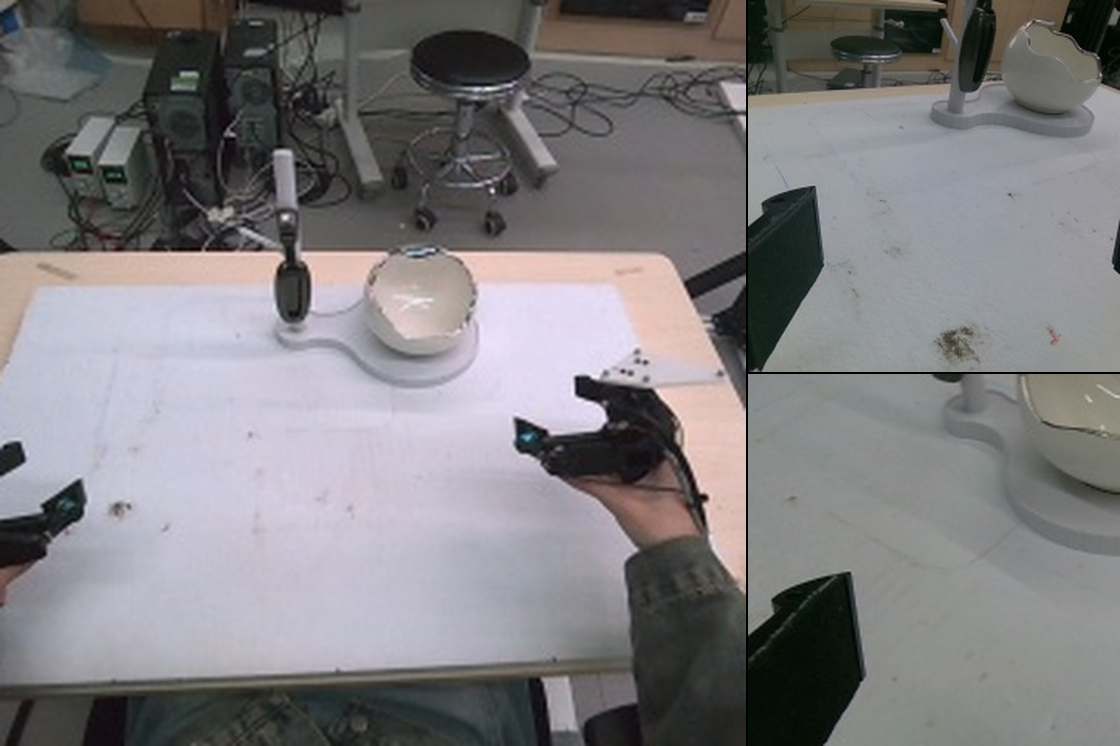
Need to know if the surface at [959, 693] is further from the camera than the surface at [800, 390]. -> No
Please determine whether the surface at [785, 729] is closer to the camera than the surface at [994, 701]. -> Yes
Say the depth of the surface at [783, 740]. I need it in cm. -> 7.2
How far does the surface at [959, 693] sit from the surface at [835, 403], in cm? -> 36.3
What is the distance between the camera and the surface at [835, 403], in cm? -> 49.3
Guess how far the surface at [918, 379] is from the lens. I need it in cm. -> 49.5
